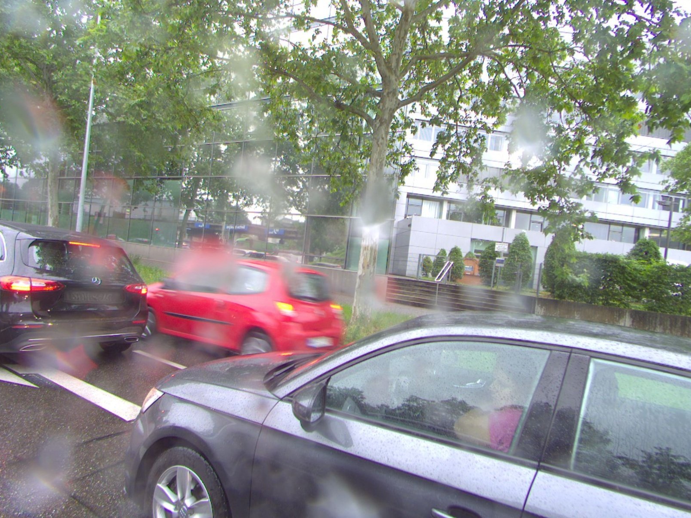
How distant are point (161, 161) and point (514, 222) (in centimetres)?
3770

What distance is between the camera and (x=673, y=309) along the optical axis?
14.4 metres

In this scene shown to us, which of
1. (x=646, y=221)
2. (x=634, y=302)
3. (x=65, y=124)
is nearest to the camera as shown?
(x=65, y=124)

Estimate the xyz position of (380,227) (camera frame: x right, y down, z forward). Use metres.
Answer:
(0.81, -0.71, 9.99)

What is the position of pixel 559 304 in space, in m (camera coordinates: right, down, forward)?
(7.91, 1.61, 15.82)

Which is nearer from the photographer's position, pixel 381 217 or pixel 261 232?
pixel 381 217

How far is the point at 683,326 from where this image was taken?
14.0m

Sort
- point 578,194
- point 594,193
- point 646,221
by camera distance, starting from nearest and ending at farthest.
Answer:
point 578,194 < point 594,193 < point 646,221

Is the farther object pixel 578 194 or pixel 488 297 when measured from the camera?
pixel 488 297

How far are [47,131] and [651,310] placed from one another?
24517mm

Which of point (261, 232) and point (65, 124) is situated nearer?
point (65, 124)

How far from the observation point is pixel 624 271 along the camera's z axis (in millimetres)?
15054

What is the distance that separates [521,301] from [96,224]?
47.7 metres

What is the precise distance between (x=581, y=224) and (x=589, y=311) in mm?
8023

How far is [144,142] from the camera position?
1660 centimetres

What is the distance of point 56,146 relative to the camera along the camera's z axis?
17366mm

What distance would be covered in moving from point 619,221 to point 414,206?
72.5ft

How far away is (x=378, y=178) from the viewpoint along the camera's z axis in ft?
32.2

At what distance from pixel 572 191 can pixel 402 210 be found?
35358 millimetres

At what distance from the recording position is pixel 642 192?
854 cm

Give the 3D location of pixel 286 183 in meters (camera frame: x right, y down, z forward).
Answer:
(-3.89, -4.82, 28.44)

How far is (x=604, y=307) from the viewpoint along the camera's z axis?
1511 cm

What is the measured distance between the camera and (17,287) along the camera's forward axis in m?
4.29
